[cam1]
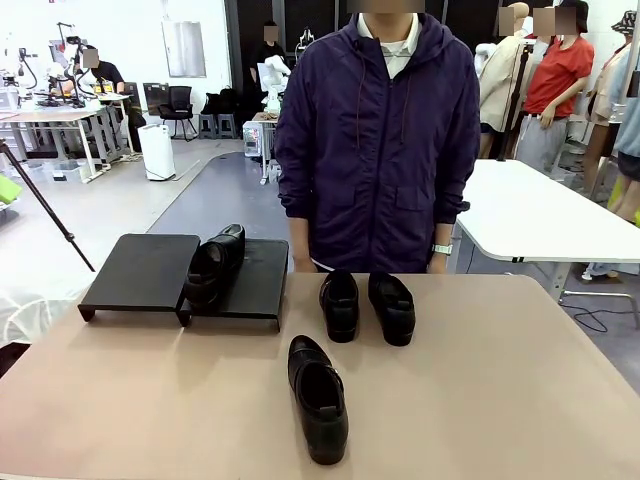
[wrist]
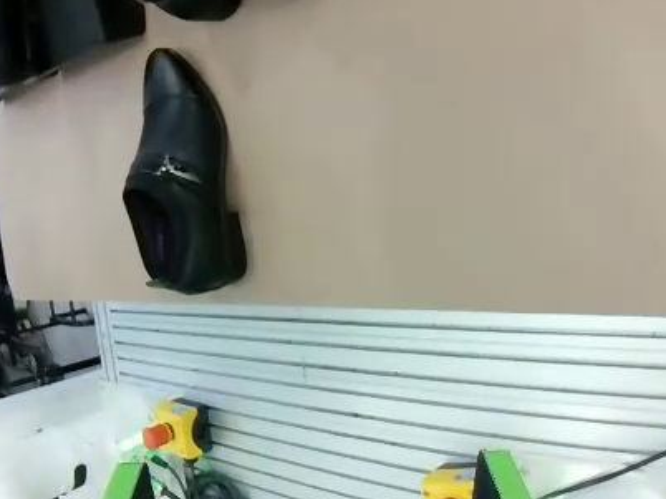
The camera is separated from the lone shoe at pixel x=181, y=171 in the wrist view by 576 mm.
